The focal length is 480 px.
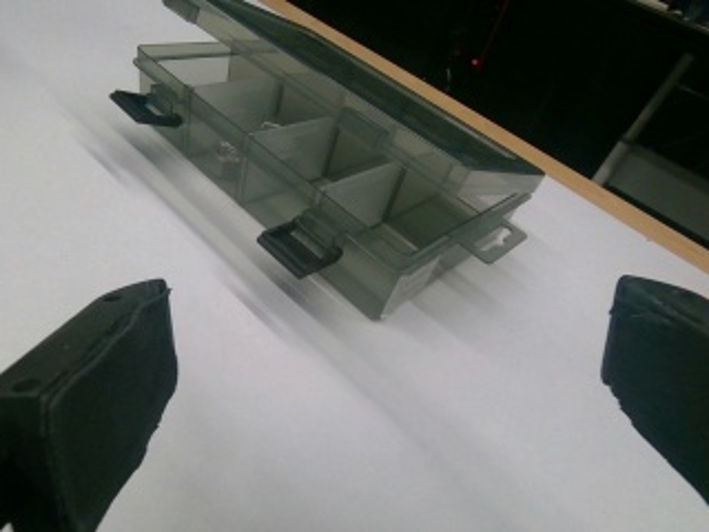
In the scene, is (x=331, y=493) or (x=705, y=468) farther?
(x=331, y=493)

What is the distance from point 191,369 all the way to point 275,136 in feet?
0.394

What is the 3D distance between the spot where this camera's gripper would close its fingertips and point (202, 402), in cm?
8.9

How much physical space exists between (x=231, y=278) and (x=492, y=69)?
1797 millimetres

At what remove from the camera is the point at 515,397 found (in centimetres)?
20.7

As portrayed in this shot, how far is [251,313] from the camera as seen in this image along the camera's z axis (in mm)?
199

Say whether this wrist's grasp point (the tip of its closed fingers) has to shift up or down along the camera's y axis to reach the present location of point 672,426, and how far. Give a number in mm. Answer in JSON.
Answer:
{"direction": "down", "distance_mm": 19}

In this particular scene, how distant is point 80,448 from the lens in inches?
2.38

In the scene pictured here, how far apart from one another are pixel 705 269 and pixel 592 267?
0.515 ft

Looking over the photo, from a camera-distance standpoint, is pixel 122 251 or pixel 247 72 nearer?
pixel 122 251

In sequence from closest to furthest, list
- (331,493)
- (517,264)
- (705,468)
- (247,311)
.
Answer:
(705,468), (331,493), (247,311), (517,264)

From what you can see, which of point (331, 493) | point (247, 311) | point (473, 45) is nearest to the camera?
point (331, 493)

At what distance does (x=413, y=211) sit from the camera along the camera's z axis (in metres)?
0.251

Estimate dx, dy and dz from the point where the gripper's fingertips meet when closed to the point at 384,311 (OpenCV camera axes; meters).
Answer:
(0.006, 0.013, 0.097)

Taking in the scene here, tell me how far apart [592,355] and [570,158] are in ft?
5.059

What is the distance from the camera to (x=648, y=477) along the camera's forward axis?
0.641 ft

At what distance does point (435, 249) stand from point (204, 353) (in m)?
0.102

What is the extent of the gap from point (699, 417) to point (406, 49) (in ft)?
5.254

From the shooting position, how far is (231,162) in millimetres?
235

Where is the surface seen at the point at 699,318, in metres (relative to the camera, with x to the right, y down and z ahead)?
(0.052, 0.008, 0.073)

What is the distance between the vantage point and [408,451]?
0.173 m

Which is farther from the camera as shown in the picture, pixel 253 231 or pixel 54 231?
pixel 253 231

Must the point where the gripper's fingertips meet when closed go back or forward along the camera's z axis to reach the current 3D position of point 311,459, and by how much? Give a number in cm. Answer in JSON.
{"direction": "forward", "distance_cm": 4.8}

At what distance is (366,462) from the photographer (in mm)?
166

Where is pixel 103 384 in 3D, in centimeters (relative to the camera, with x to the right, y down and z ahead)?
(-3.5, 1.6, 6.6)

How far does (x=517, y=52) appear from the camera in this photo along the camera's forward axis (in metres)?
1.643

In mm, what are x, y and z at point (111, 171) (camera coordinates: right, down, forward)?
(-123, -48, 241)
